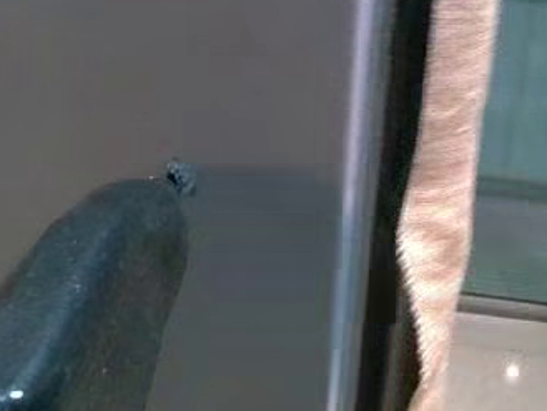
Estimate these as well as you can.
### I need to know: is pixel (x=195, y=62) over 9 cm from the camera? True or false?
True.

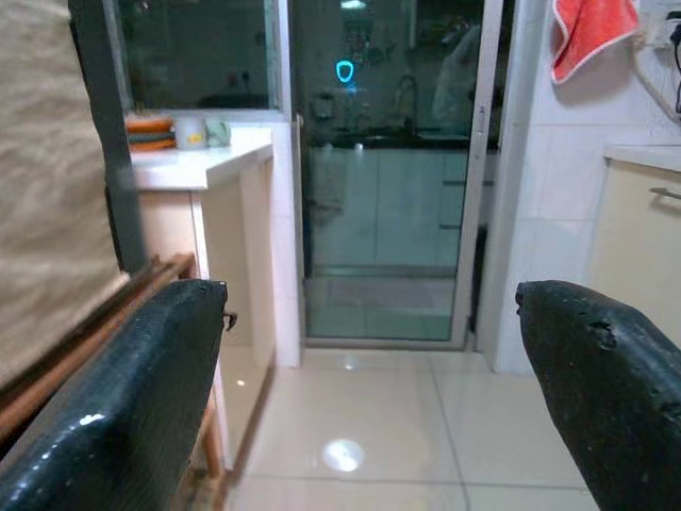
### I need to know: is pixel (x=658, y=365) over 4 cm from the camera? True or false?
True.

